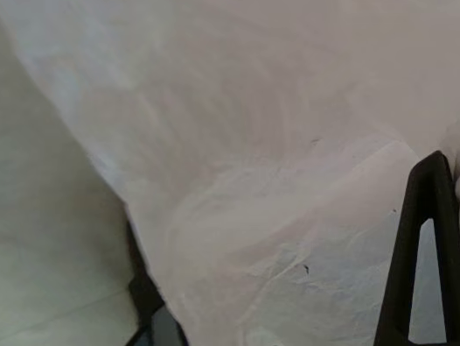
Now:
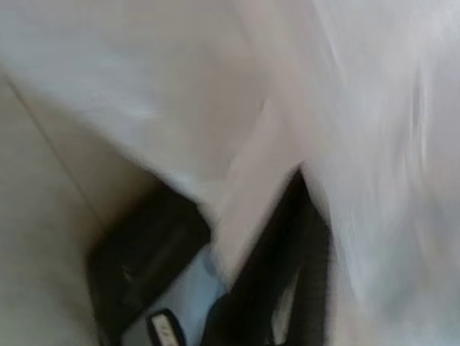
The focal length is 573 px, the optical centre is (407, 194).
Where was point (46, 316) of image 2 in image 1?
[87, 273]
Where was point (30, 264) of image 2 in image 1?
[72, 223]
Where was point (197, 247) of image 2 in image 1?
hidden
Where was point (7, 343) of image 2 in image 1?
[48, 295]
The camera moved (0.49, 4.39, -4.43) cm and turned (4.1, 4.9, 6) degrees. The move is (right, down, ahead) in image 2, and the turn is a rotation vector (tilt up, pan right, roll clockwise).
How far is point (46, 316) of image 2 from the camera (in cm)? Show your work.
In image 1: (87, 273)
Lens distortion: small
With the camera's turn undone = (87, 273) rotated by (-4.1, -4.9, -6) degrees = (27, 359)
Shift in y = 359 - 316 = 43 px
Pixels from centre = 359 - 194 = 165 px
Depth = (focal length * move down - pixels from centre * move ahead) / shift = (573 * 4.39 - 165 * (-4.43)) / 43 = (2515.47 - (-730.95)) / 43 = 3246.42 / 43 = 75.5 cm
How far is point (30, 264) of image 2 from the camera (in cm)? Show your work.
In image 1: (72, 223)
Lens distortion: small
With the camera's turn undone = (72, 223) rotated by (-4.1, -4.9, -6) degrees = (7, 307)
Shift in y = 307 - 264 = 43 px
Pixels from centre = 307 - 194 = 113 px
Depth = (focal length * move down - pixels from centre * move ahead) / shift = (573 * 4.39 - 113 * (-4.43)) / 43 = (2515.47 - (-500.59)) / 43 = 3016.06 / 43 = 70.1 cm
